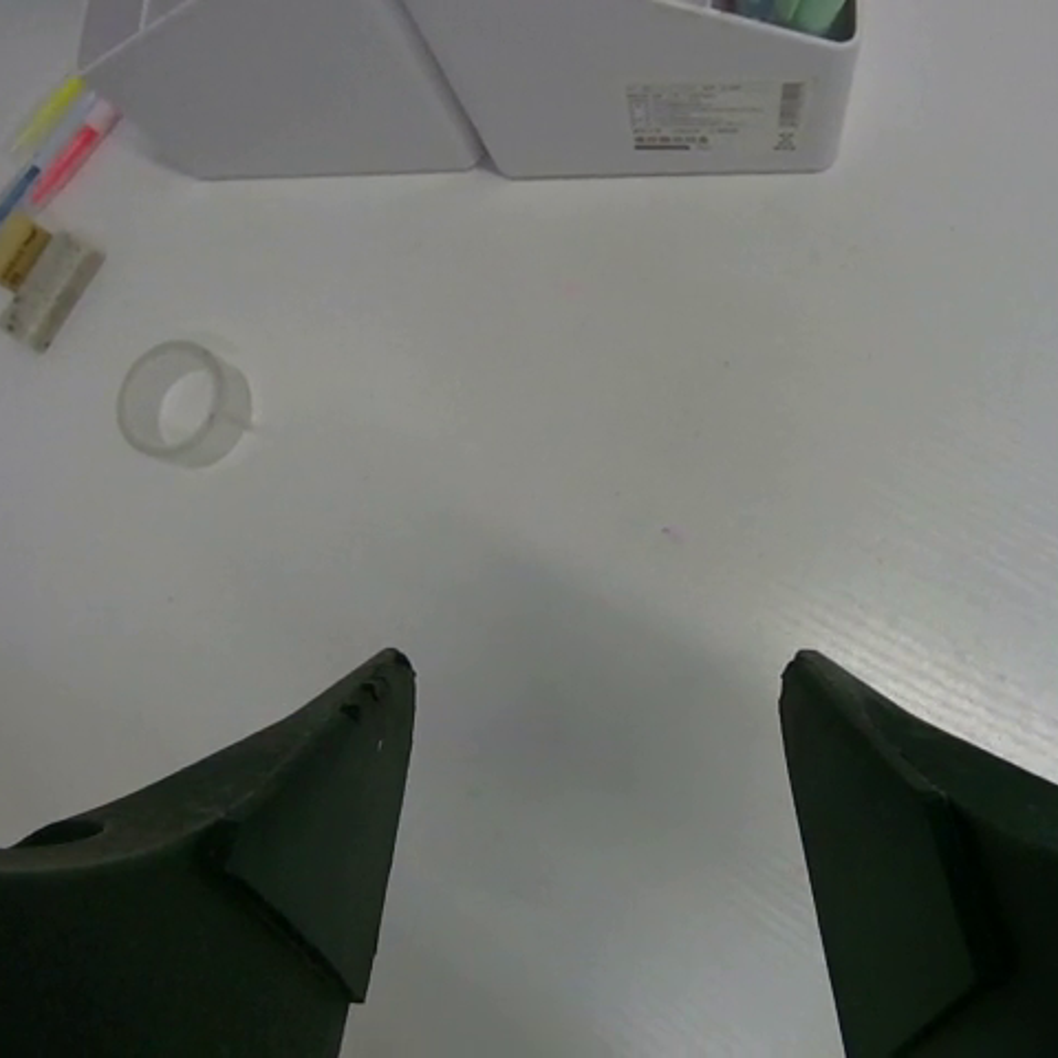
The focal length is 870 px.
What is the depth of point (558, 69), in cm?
29.3
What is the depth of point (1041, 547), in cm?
30.6
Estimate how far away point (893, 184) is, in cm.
33.7
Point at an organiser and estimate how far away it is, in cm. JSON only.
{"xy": [236, 87], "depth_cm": 32.0}
